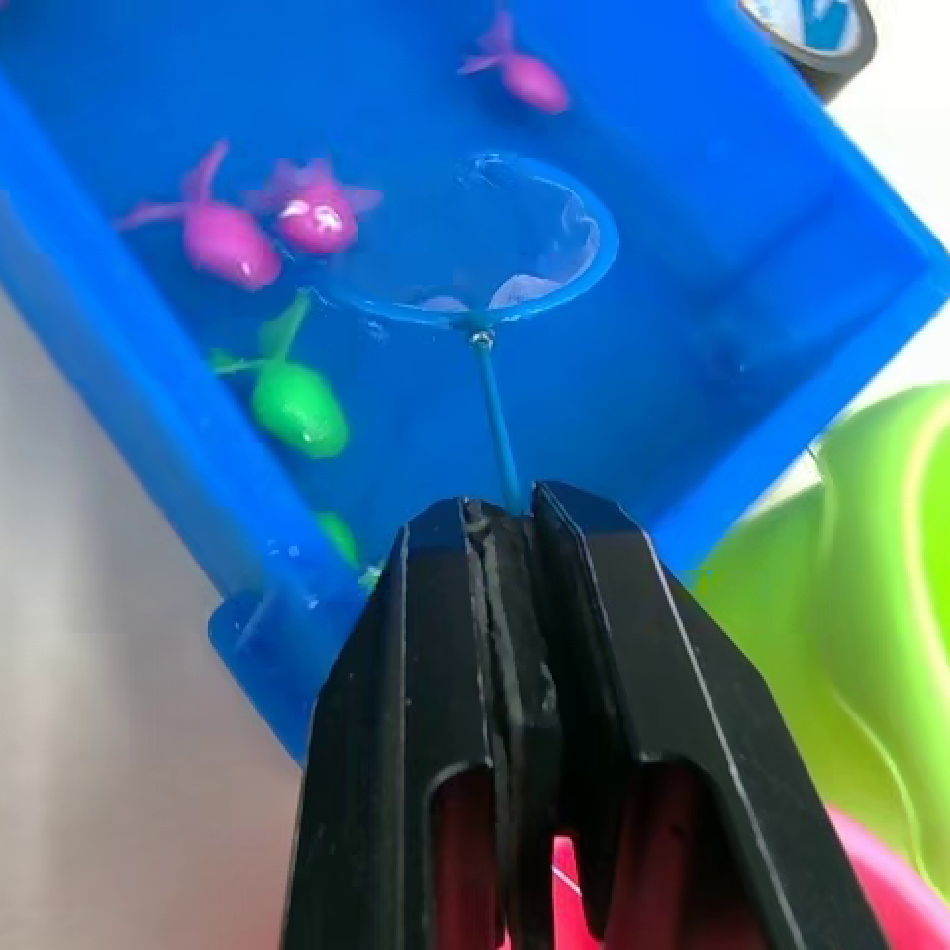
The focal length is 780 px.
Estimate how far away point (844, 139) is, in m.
0.23
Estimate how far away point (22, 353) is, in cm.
18.5
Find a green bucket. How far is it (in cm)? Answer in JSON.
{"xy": [903, 598], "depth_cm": 14.8}
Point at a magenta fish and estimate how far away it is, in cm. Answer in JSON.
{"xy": [226, 242], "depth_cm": 18.5}
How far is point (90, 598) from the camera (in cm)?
17.2
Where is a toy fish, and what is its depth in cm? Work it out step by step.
Location: (315, 206)
Edge pixels: (270, 181), (357, 232)
Size in pixels = √((357 - 270)² + (232 - 181)²) = 101 px
True size ≈ 2.7 cm
Distance = focal length · true size / size in pixels = 780 · 2.7 / 101 = 20.9 cm
